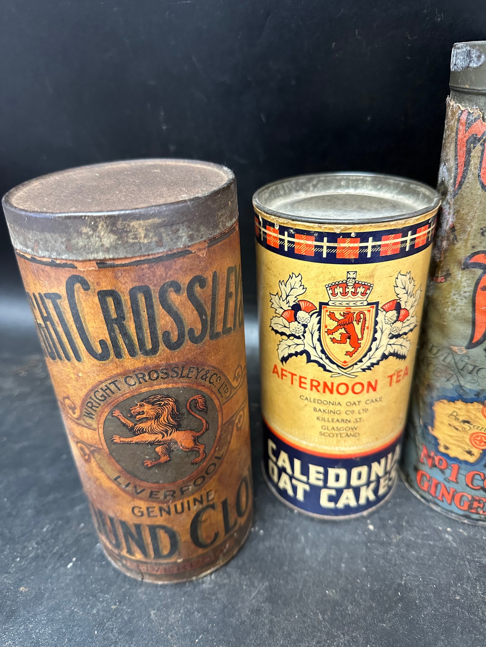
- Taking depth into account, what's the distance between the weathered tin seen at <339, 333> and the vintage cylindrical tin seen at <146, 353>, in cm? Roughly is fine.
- 9 cm
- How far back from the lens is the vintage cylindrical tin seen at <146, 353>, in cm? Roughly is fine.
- 29 cm
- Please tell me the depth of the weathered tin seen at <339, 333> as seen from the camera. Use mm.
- 317 mm
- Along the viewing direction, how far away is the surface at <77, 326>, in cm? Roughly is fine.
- 28 cm
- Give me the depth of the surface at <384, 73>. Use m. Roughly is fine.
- 0.39 m
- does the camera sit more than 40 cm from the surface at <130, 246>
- no
